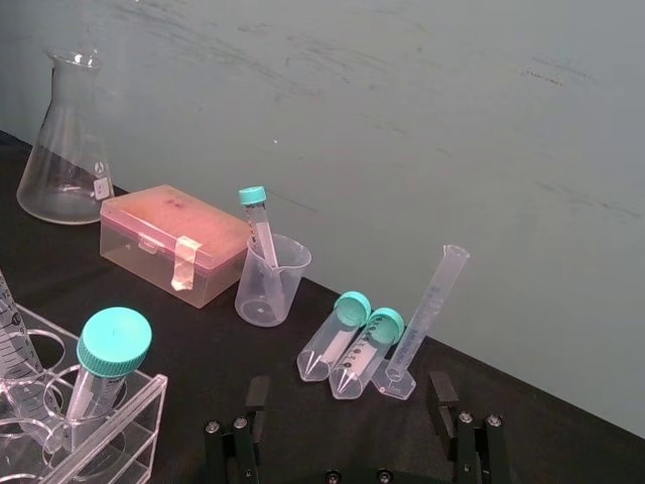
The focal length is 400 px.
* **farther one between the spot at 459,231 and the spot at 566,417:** the spot at 459,231
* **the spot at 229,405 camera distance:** 0.272 m
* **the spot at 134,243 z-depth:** 0.341 m
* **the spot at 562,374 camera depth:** 0.635 m
